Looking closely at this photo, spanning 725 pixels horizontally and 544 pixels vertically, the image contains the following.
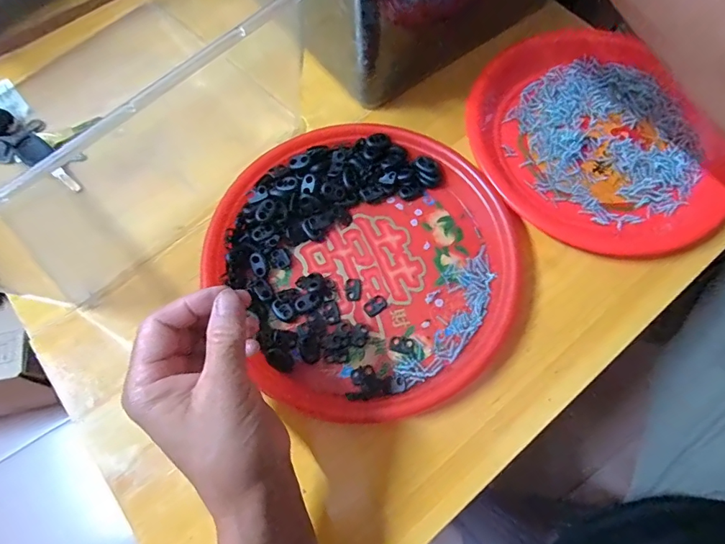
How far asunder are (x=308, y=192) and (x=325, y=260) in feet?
0.192

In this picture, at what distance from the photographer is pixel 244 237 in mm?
344

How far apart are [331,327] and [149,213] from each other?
18.1cm

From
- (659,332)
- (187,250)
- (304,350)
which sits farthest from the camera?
(659,332)

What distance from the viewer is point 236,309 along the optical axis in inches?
9.25

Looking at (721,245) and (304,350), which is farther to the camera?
(721,245)

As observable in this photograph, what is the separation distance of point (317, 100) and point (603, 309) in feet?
1.029

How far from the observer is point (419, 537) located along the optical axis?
1.002 ft

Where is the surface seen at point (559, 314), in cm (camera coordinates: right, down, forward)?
(15.6, 3.4, 34.3)

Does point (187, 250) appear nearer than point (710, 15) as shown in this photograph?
No

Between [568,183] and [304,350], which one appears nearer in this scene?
[304,350]

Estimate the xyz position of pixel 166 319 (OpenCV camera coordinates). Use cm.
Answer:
(-10.4, 2.5, 23.1)

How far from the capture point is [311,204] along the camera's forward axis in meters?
0.358

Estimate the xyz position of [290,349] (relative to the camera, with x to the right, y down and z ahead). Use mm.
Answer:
(-54, 58, 325)

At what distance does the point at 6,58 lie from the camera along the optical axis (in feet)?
1.435

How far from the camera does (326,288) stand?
34.0 centimetres

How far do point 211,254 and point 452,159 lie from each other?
0.689 feet

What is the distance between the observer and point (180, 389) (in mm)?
214

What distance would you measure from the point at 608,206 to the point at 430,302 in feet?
0.584

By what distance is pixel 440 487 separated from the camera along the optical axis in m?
0.319

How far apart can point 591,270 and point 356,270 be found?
0.194 metres

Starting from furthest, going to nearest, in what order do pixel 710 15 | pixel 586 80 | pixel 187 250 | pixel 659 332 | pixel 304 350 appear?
1. pixel 659 332
2. pixel 586 80
3. pixel 187 250
4. pixel 304 350
5. pixel 710 15

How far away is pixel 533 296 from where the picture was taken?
344mm
